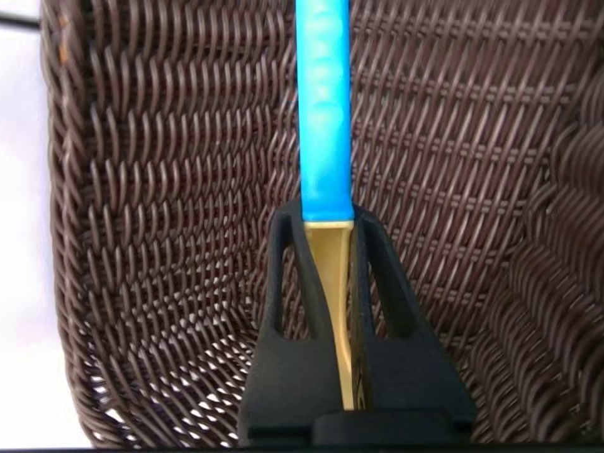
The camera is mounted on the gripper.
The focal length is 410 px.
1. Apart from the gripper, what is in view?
A slender blue and yellow object, brown wickerwork
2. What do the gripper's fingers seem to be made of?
They seem to be made of black plastic or rubber.
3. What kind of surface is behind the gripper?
Brown woven wicker
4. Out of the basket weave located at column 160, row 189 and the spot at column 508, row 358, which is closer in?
It's the spot at column 508, row 358.
